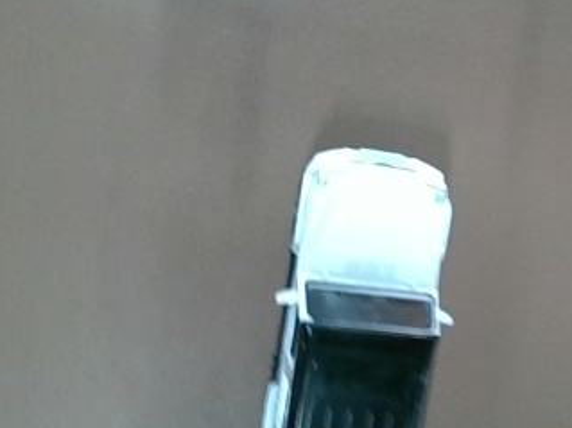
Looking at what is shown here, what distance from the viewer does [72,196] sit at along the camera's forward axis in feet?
0.81

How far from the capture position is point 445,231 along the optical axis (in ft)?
0.74

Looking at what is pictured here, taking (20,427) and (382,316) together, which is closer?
(382,316)

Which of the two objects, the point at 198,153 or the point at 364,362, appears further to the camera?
the point at 198,153

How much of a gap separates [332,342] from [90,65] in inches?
4.83

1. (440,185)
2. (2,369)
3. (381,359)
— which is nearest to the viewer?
(381,359)

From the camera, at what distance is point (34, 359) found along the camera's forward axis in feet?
0.84

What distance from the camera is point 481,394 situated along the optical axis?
10.36 inches

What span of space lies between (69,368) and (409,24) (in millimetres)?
171

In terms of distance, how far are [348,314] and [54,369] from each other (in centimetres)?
11.3

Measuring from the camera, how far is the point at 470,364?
261 millimetres

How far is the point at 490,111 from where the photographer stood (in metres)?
0.24

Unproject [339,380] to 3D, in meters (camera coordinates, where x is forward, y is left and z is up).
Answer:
(0.212, -0.017, -0.050)

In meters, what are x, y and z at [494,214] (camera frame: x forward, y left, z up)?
(0.251, -0.077, 0.000)

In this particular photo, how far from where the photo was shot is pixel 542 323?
10.18 inches

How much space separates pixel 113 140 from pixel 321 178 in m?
0.07

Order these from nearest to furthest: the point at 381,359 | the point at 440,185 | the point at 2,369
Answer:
the point at 381,359 < the point at 440,185 < the point at 2,369

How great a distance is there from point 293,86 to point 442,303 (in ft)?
0.32

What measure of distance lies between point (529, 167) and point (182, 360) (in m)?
0.14

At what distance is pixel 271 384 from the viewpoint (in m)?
0.26

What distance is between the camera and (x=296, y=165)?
0.810 feet

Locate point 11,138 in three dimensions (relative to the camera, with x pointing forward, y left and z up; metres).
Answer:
(0.244, 0.091, 0.025)

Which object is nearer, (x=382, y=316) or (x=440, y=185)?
(x=382, y=316)
